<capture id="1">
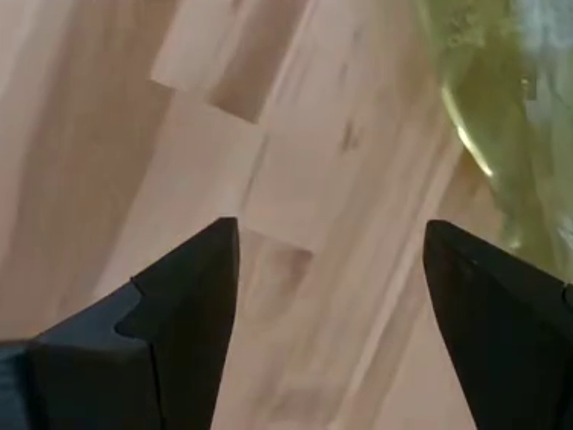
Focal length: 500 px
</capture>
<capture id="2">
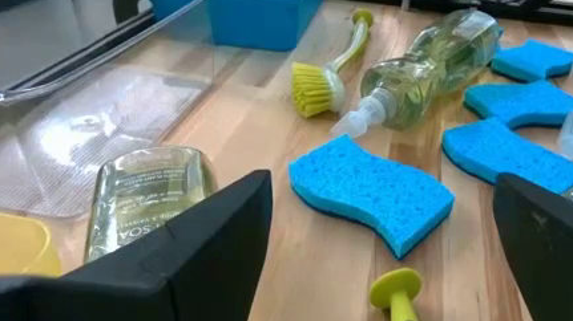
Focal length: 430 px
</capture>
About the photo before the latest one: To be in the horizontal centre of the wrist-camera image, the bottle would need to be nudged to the left.
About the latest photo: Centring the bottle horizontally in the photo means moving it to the right.
